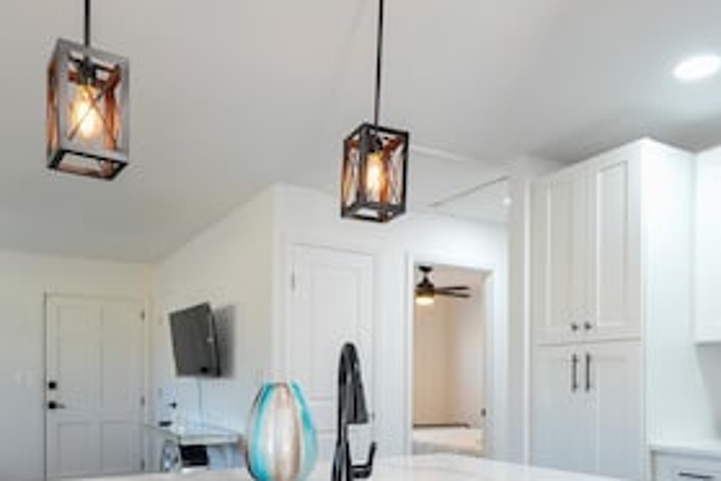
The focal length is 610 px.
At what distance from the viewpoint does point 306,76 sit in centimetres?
279

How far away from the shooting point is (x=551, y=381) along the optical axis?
123 inches

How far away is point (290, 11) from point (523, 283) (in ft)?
6.00

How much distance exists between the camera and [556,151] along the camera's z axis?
347 centimetres

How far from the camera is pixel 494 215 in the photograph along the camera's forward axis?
476cm

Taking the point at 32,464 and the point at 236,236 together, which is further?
the point at 32,464

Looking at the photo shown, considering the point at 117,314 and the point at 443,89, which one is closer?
the point at 443,89

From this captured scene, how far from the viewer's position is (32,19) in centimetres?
235

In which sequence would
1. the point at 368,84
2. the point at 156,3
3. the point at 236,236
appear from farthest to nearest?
the point at 236,236 > the point at 368,84 > the point at 156,3

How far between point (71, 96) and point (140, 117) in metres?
1.74

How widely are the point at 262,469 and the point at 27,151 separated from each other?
8.67 ft

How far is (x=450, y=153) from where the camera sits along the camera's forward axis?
3.46 meters

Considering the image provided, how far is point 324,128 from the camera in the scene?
320 cm

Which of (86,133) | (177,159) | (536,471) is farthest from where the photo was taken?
(177,159)

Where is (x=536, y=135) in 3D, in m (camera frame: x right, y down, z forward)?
(0.87, -0.48, 3.29)

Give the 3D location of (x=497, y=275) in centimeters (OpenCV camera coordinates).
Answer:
(106, 32, 488)

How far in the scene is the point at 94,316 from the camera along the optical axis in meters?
6.09

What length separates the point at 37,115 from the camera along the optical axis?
2.95 metres

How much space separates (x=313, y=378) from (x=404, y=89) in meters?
1.84

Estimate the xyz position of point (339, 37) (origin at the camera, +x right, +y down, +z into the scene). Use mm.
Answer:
(-92, -743, 2558)

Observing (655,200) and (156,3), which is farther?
(655,200)

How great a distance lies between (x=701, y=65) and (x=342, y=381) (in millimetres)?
2073

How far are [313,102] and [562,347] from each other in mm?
1717
